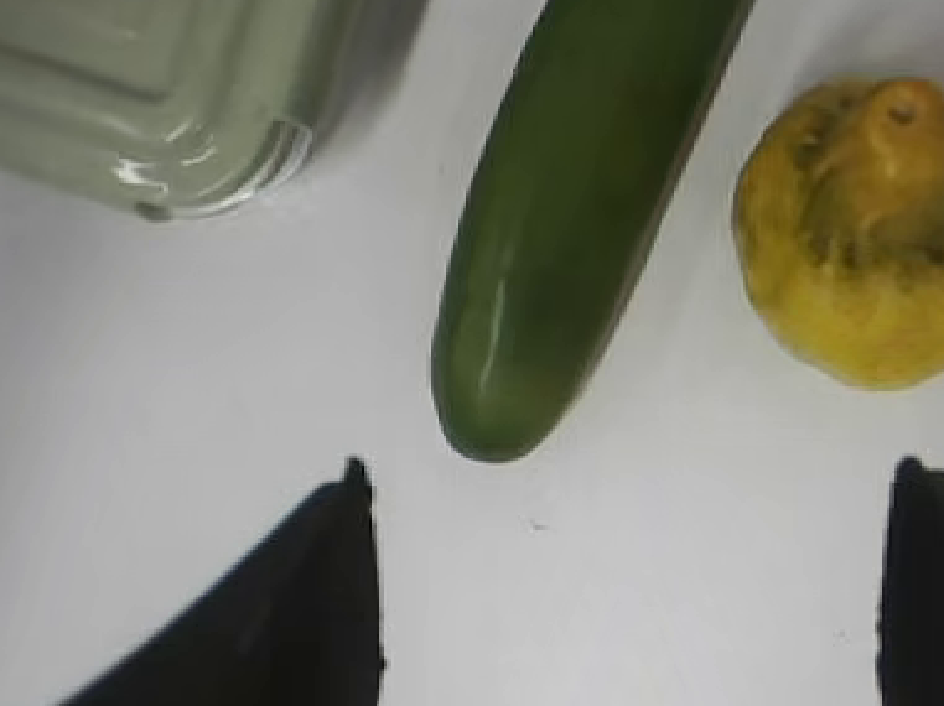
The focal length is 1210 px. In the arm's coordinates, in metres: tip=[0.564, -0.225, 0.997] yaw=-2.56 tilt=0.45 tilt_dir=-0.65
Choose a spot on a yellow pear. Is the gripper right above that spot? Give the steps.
Yellow pear: pixel (885, 226)
Where the gripper would land: (733, 395)
Error right in the picture ≈ 0.034 m
Error up in the picture ≈ 0.040 m
Picture right, in the arm's axes = (cos(yaw), sin(yaw)) = (cos(-2.56), sin(-2.56)) = (-0.836, -0.549)
Picture up, in the arm's axes = (-sin(yaw), cos(yaw)) = (0.549, -0.836)
Move = error right · picture right + error up · picture up = 0.034 · (-0.836, -0.549) + 0.040 · (0.549, -0.836) = (-0.006, -0.052) m
Goal = tip + move = (0.564, -0.225) + (-0.006, -0.052) = (0.558, -0.277) m
Distance to move = √((-0.006)² + (-0.052)²) = 0.052 m
Lined up (within 0.02 m)? 0.052 ≥ 0.02, so no
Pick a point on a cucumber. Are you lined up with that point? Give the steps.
Cucumber: pixel (638, 28)
Where the gripper would land: (733, 395)
Error right in the picture ≈ -0.021 m
Error up in the picture ≈ 0.089 m
Picture right, in the arm's axes = (cos(yaw), sin(yaw)) = (cos(-2.56), sin(-2.56)) = (-0.836, -0.549)
Picture up, in the arm's axes = (-sin(yaw), cos(yaw)) = (0.549, -0.836)
Move = error right · picture right + error up · picture up = -0.021 · (-0.836, -0.549) + 0.089 · (0.549, -0.836) = (0.066, -0.063) m
Goal = tip + move = (0.564, -0.225) + (0.066, -0.063) = (0.630, -0.288) m
Distance to move = √(0.066² + (-0.063)²) = 0.091 m
Lined up (within 0.02 m)? 0.091 ≥ 0.02, so no
